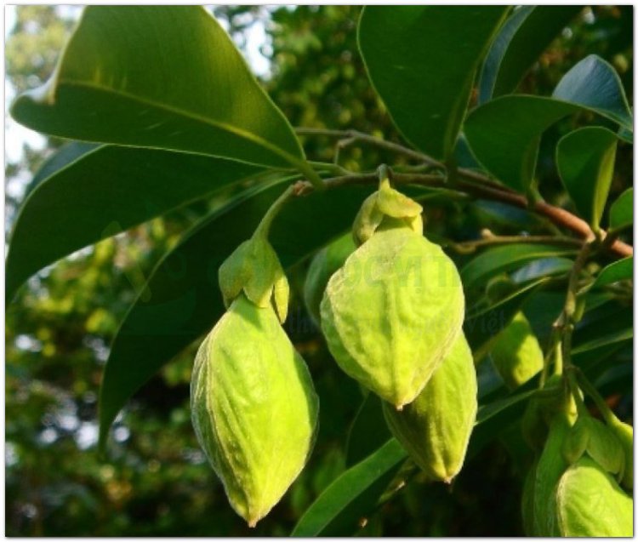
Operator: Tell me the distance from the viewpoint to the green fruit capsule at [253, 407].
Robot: Approximately 0.241 m.
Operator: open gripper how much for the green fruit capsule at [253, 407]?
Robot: Approximately 0.020 m.
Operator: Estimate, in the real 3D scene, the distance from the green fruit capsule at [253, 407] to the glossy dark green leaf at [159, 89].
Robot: Approximately 0.055 m.
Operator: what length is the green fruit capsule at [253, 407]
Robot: Approximately 0.036 m.
